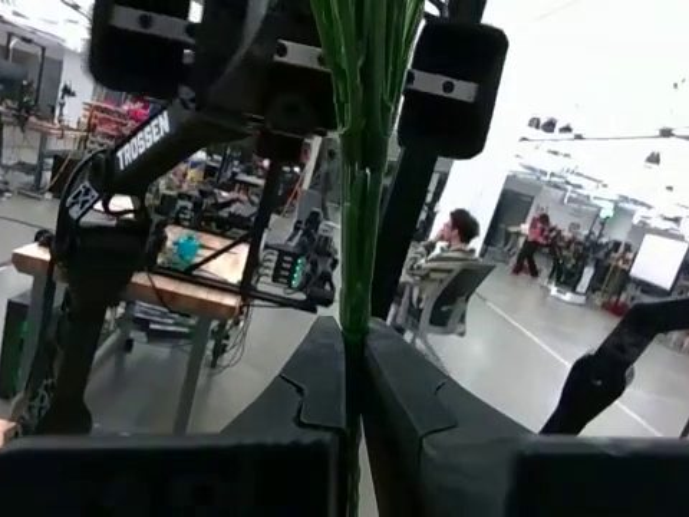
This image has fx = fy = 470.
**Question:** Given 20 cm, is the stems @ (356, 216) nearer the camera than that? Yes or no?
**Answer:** Yes.

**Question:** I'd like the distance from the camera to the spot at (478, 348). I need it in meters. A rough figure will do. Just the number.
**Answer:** 4.49

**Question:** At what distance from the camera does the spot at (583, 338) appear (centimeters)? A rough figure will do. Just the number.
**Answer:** 528

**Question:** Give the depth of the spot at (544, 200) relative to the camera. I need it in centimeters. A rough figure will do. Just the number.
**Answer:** 526

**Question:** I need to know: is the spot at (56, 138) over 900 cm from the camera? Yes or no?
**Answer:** No.

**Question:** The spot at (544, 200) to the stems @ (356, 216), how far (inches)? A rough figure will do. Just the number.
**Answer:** 222

